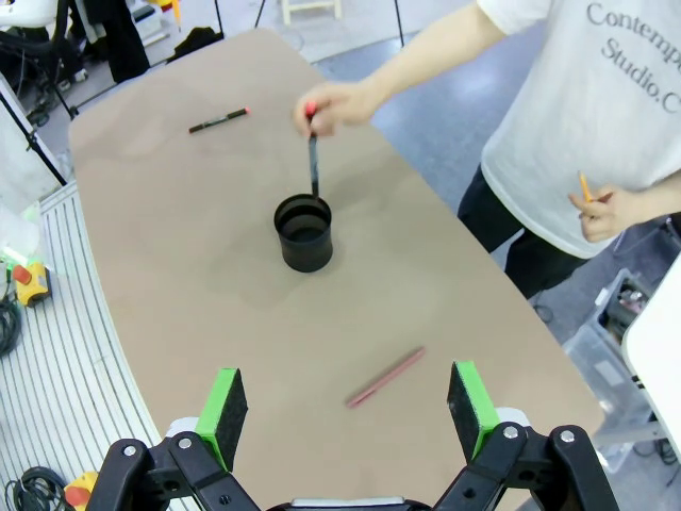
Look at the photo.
I'm trying to tell which is farther from the camera, pixel column 61, row 355 or the reddish-brown pen located at column 385, row 376.

pixel column 61, row 355

Is distance camera to pixel column 600, row 180 smaller than 30 cm? True or false?

false

I want the one farther from the camera, pixel column 72, row 258 or pixel column 512, row 38.

pixel column 512, row 38

Pixel column 631, row 358 — depth? I need it in cm. Roughly is fine.

54 cm

If I drew a straight line from pixel column 600, row 180 to the reddish-brown pen located at column 385, row 376, how long would it be? I need it in cm. Roughly is fine.

47 cm

What depth does the camera see pixel column 603, row 42 at? I need it in cm. Roughly is fine.

37 cm

How far is pixel column 304, row 202 away from pixel column 72, row 258? I need it in cm. Roughly is fine.

62 cm

